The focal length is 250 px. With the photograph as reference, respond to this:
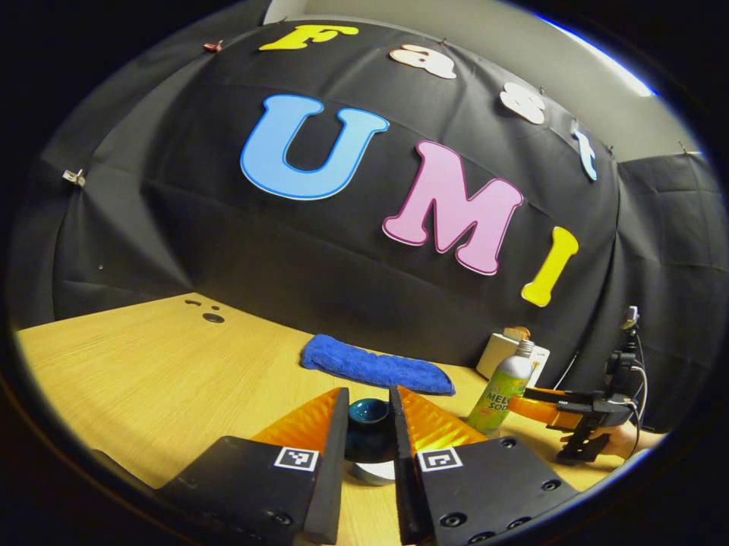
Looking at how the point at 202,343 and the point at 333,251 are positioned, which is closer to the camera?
the point at 202,343

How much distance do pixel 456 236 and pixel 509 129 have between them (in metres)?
0.532

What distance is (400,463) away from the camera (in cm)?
5.8

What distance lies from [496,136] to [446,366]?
0.824 meters

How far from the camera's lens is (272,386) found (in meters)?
0.299

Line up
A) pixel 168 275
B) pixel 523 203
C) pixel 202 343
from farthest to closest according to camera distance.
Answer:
pixel 523 203 → pixel 168 275 → pixel 202 343

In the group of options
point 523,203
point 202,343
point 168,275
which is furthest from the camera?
point 523,203

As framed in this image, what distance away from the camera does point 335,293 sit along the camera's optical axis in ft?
1.873

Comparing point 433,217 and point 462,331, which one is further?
point 462,331

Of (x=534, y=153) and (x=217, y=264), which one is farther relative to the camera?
(x=534, y=153)

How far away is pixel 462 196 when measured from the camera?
0.557 metres

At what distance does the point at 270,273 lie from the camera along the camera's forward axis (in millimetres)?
548

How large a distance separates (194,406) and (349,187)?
549 millimetres

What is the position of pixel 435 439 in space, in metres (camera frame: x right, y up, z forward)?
(0.028, -0.074, 0.071)

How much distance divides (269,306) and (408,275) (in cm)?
35.3

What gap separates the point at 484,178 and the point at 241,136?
65.6cm

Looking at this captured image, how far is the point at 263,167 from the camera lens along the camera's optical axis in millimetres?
492

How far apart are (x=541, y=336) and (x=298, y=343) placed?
743 millimetres

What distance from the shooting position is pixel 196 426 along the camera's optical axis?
15.0 centimetres

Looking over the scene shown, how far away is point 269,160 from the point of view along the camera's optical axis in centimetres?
49.2

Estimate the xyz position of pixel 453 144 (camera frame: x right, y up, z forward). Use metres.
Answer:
(0.246, 0.410, 0.558)

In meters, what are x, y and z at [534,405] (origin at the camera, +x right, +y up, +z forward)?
(0.217, -0.190, 0.208)

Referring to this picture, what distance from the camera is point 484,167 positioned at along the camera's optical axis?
0.568m
